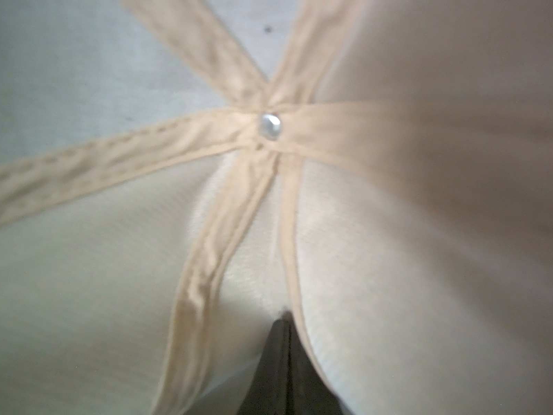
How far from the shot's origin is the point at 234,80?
2.58 inches

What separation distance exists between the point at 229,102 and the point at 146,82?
0.022 meters

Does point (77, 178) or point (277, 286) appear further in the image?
point (277, 286)

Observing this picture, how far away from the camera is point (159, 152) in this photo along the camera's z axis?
2.56 inches

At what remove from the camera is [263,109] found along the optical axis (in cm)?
6.6

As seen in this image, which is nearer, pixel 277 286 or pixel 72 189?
pixel 72 189

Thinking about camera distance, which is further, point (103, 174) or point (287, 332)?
point (287, 332)

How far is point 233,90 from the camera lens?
0.066 meters

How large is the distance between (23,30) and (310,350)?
11.5 cm

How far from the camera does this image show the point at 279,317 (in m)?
0.109

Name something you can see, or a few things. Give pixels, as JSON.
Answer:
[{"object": "small silver rivet", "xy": [270, 126]}]

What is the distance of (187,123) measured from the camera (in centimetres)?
6.5

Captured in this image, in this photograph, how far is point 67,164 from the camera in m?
0.061

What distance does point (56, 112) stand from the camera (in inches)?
2.41

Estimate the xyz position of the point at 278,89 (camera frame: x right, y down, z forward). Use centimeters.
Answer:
(0.1, -3.1, 6.6)

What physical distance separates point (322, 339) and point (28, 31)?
13.5 centimetres

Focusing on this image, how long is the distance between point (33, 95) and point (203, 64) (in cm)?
4.2

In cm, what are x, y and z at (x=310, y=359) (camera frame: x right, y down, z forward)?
(1.2, 4.8, 7.9)
